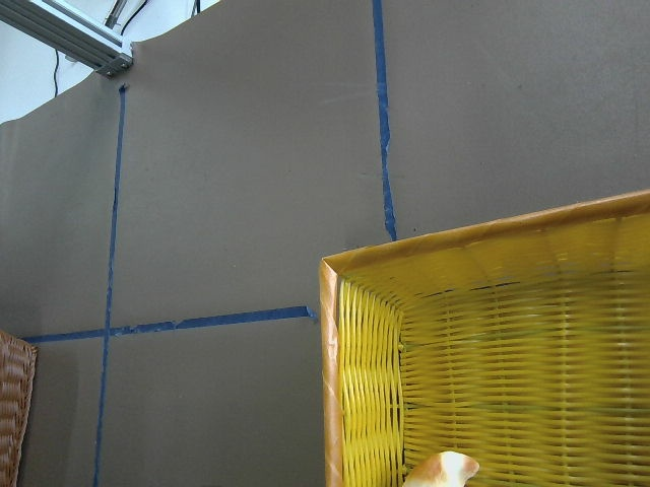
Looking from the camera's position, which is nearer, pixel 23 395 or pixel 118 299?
pixel 118 299

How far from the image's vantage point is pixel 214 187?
53.3 cm

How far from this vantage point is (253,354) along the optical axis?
45.7 centimetres

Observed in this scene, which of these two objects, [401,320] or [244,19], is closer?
[401,320]

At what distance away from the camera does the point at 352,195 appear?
43.0 centimetres

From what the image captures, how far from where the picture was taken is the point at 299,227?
0.46m

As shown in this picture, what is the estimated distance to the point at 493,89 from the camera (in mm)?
377

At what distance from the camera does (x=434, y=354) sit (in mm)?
349

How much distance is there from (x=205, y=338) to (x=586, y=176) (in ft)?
1.25

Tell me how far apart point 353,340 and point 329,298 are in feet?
0.11

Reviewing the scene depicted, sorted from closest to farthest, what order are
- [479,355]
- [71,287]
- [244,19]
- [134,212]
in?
[479,355]
[244,19]
[134,212]
[71,287]

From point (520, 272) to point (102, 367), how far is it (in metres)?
0.50

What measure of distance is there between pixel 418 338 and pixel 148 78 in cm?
52.3

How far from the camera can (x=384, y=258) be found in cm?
32.6

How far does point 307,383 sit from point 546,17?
1.175 ft

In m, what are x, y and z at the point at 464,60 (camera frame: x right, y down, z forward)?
(0.116, -0.153, 0.395)

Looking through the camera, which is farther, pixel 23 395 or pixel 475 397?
pixel 23 395

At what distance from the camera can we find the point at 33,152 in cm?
79.5

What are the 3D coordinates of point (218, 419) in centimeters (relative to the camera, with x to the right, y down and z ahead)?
(-10.6, 17.5, 46.3)

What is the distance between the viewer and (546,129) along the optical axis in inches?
13.70

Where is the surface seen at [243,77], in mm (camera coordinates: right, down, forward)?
(-96, -190, 543)

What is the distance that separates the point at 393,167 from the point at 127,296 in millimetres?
373

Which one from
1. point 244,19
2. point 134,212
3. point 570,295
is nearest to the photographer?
point 570,295
